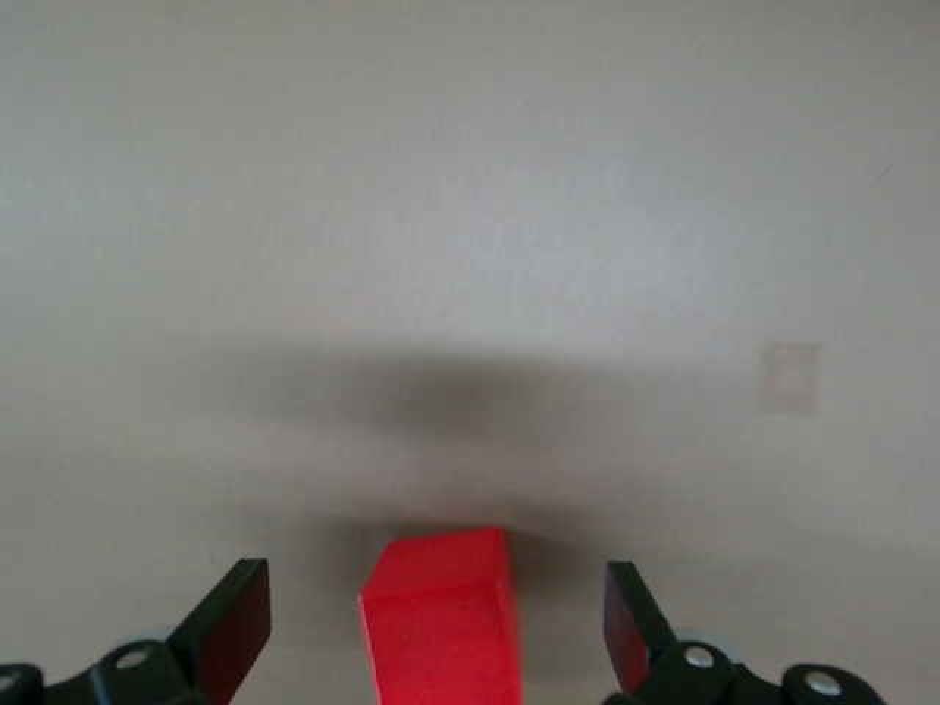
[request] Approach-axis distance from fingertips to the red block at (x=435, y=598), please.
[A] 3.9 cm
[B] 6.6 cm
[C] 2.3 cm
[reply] C
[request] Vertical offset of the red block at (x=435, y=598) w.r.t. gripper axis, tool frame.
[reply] 1.9 cm down
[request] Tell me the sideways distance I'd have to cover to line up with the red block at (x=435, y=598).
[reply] 0.3 cm to the left
